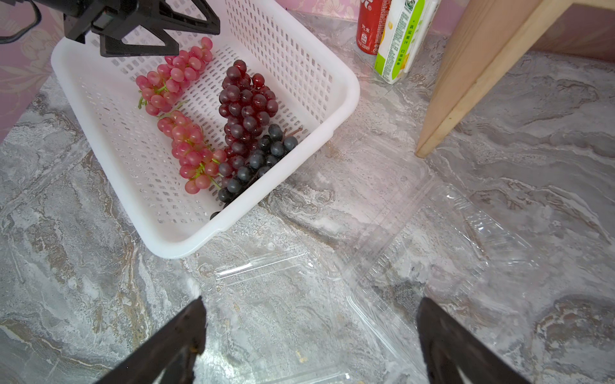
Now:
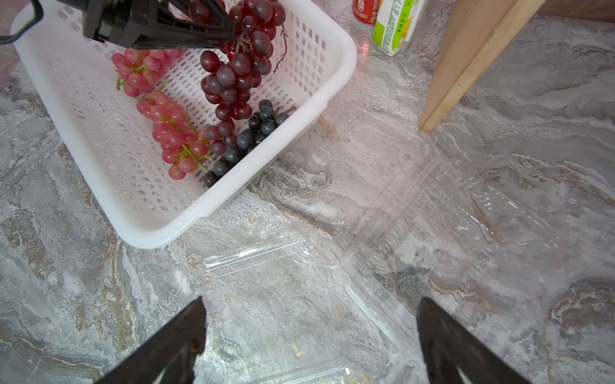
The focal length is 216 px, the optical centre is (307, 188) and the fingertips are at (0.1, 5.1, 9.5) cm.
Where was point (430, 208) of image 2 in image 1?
[425, 225]
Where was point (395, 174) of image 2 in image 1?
[394, 194]
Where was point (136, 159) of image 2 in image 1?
[157, 174]
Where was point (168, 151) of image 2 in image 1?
[185, 167]
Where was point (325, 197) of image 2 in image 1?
[328, 213]
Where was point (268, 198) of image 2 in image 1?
[276, 213]
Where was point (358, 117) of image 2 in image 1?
[360, 140]
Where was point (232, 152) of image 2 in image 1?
[244, 170]
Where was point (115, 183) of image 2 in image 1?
[141, 197]
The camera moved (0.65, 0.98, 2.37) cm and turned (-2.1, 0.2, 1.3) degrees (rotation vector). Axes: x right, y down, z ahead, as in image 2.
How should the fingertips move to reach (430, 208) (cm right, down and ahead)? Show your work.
Same point in image 1: (425, 225)
Lens distortion: small
Without the rotation = (425, 225) rotated by (2.1, -0.2, -1.3) degrees = (424, 214)
Shift in x = 424 − 430 = -6 px, too small to triangulate
Depth by eye ≈ 26.3 cm
Right of the camera ≈ 14.9 cm
Down from the camera ≈ 2.2 cm
From the fingertips = (right, down, depth) − fingertips = (14.9, 2.2, 26.3) − (0.1, 5.1, 9.5) = (14.8, -2.9, 16.8) cm
Between the fingers? no
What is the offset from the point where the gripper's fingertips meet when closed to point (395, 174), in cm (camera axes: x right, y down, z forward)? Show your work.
Same point in image 1: (394, 194)
Lens distortion: small, but non-square pixels can throw off triangulation
Depth by eye ≈ 27.7 cm
Right of the camera ≈ 11.3 cm
Down from the camera ≈ -1.6 cm
From the fingertips = (right, down, depth) − fingertips = (11.3, -1.6, 27.7) − (0.1, 5.1, 9.5) = (11.2, -6.7, 18.2) cm
Between the fingers? no
